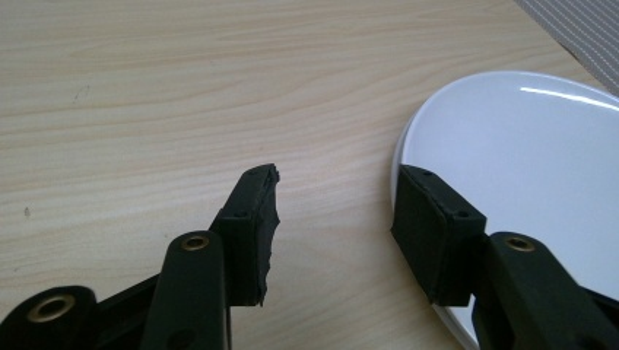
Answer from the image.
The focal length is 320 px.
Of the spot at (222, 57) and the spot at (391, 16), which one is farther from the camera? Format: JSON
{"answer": "spot at (391, 16)"}
